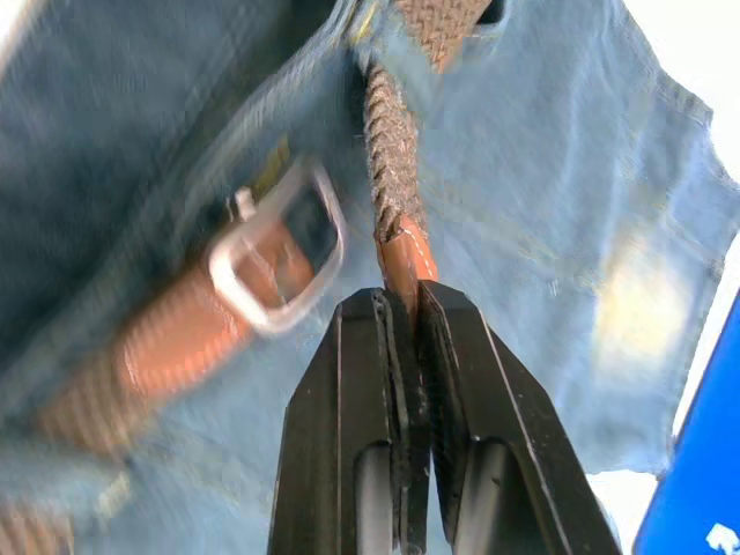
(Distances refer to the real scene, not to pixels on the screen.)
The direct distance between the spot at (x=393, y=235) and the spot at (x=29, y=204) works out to 4 inches.
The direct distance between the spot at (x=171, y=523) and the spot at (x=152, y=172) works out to 5 inches.
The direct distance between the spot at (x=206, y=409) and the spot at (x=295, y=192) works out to 3 inches.
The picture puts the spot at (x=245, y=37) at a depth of 5 inches.
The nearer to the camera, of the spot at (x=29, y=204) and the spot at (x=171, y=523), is the spot at (x=29, y=204).
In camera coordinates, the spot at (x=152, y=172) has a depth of 5 inches.
